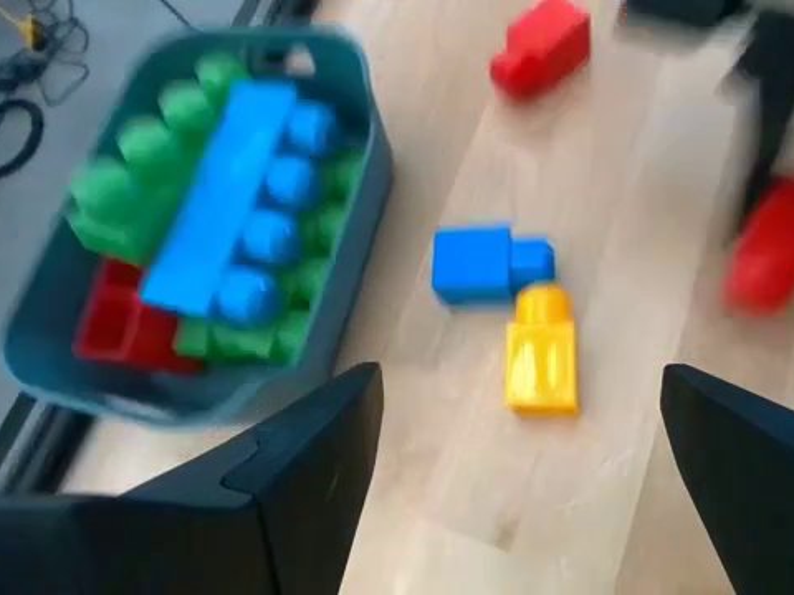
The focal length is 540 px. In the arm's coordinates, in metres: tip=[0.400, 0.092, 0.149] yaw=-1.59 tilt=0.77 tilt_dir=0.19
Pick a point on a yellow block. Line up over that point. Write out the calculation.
Yellow block: at (540, 341)
Where the gripper would land: (561, 472)
Offset right in the picture ≈ -0.004 m
Offset up in the picture ≈ 0.053 m
Picture right, in the arm's axes = (cos(yaw), sin(yaw)) = (cos(-1.59), sin(-1.59)) = (-0.019, -1.000)
Picture up, in the arm's axes = (-sin(yaw), cos(yaw)) = (1.000, -0.019)
Move = offset right * picture right + offset up * picture up = -0.004 * (-0.019, -1.000) + 0.053 * (1.000, -0.019) = (0.053, 0.003) m
New position = tip + move = (0.400, 0.092) + (0.053, 0.003) = (0.453, 0.095) m
Distance to move = sqrt(0.053^2 + 0.003^2) = 0.053 m
Already lined up (within 0.02 m)? 0.053 >= 0.02, so no
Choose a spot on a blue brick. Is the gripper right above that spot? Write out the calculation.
Blue brick: at (488, 265)
Where the gripper would land: (561, 472)
Offset right in the picture ≈ -0.027 m
Offset up in the picture ≈ 0.093 m
Picture right, in the arm's axes = (cos(yaw), sin(yaw)) = (cos(-1.59), sin(-1.59)) = (-0.019, -1.000)
Picture up, in the arm's axes = (-sin(yaw), cos(yaw)) = (1.000, -0.019)
Move = offset right * picture right + offset up * picture up = -0.027 * (-0.019, -1.000) + 0.093 * (1.000, -0.019) = (0.094, 0.025) m
New position = tip + move = (0.400, 0.092) + (0.094, 0.025) = (0.494, 0.117) m
Distance to move = sqrt(0.094^2 + 0.025^2) = 0.097 m
Lined up (within 0.02 m)? 0.097 >= 0.02, so no
